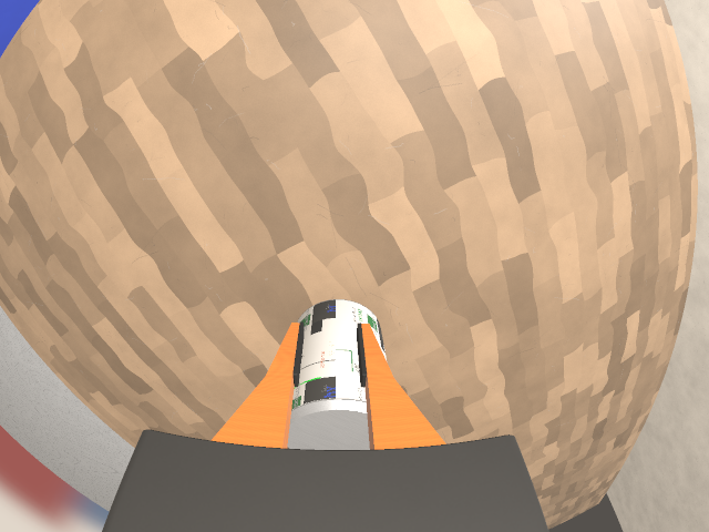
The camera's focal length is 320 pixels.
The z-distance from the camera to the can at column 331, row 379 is 178 millimeters.
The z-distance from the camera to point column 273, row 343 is 278 millimeters.
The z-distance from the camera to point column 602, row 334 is 306 millimeters.
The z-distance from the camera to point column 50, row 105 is 162 millimeters.
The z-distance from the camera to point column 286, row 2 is 159 millimeters.
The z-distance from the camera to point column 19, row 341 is 1112 millimeters.
